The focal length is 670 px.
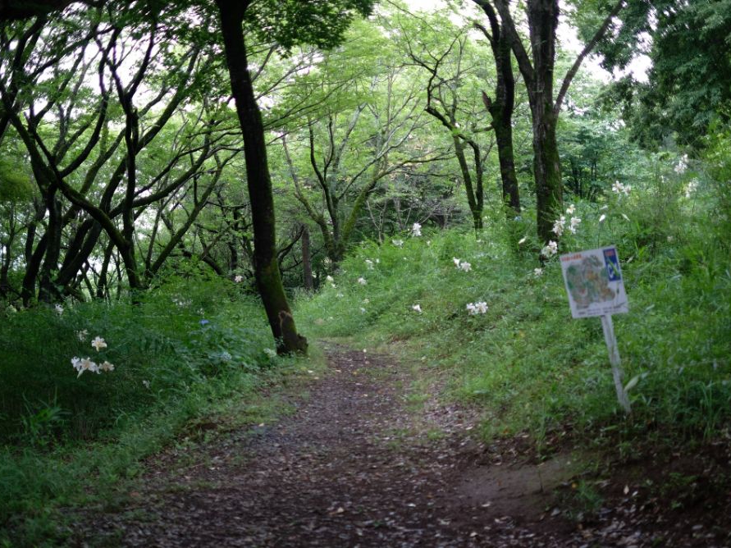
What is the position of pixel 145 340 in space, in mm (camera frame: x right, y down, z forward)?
(-2316, 695, 7037)

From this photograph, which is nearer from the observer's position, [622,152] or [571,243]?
[571,243]

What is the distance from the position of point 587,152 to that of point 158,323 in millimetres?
17598

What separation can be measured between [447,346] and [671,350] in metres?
4.65

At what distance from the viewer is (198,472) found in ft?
16.7

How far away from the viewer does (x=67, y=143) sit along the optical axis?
14752mm

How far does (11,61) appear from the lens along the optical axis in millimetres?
11735

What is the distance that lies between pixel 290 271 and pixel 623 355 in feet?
97.0

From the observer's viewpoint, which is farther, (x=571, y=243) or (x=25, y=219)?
(x=25, y=219)

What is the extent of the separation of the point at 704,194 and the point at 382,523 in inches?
206

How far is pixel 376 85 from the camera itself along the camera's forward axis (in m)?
21.7

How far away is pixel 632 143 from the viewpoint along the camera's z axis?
63.6 ft

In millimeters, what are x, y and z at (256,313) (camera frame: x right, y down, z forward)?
(-1867, 680, 11465)

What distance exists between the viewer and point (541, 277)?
8.80 metres

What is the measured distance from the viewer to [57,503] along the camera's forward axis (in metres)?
4.22

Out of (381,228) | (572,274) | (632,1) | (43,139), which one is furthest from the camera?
(381,228)

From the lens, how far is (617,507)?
12.1ft

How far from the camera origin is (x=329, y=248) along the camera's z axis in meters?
22.5

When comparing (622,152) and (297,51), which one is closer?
(297,51)

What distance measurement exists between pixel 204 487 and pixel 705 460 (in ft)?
10.5

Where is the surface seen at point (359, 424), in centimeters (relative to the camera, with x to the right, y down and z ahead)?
(-6, 145, 649)

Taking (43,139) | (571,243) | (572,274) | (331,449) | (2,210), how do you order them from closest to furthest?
(572,274) < (331,449) < (571,243) < (43,139) < (2,210)

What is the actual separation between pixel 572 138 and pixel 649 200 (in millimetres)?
14269
